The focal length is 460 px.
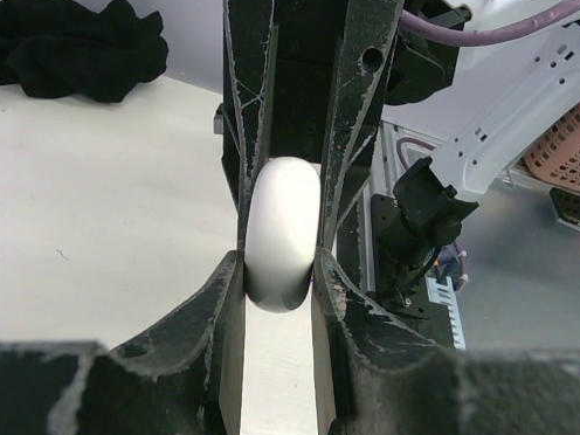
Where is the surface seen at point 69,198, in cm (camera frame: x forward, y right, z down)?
(51.3, -25.1, -2.2)

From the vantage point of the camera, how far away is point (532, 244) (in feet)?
2.463

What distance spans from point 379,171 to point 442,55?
0.458 m

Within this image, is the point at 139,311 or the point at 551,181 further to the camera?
the point at 551,181

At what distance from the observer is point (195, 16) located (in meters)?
0.704

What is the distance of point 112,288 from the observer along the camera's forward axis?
464mm

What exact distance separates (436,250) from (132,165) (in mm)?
388

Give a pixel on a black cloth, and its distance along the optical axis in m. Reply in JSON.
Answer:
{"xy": [50, 47], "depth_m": 0.562}

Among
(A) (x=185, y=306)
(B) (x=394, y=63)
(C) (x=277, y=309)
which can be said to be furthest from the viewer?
(B) (x=394, y=63)

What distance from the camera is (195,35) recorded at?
2.375 feet

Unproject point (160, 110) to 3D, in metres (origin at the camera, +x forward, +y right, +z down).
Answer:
(0.660, -0.190, -0.157)

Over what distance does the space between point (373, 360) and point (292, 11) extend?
0.155 m

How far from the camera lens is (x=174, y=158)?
1.995ft

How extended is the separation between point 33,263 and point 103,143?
19.4 centimetres

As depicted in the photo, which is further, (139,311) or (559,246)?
(559,246)

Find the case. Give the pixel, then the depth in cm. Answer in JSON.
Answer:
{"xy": [281, 234], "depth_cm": 12.4}

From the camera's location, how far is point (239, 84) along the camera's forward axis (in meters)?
0.166

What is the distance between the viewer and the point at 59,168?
0.534 meters

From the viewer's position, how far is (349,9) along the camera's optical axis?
162mm
